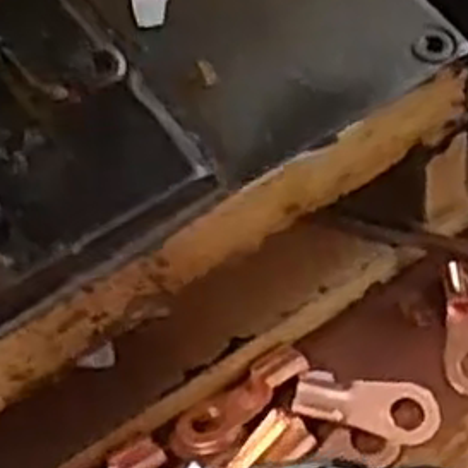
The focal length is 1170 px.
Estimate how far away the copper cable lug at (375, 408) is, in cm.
33.9
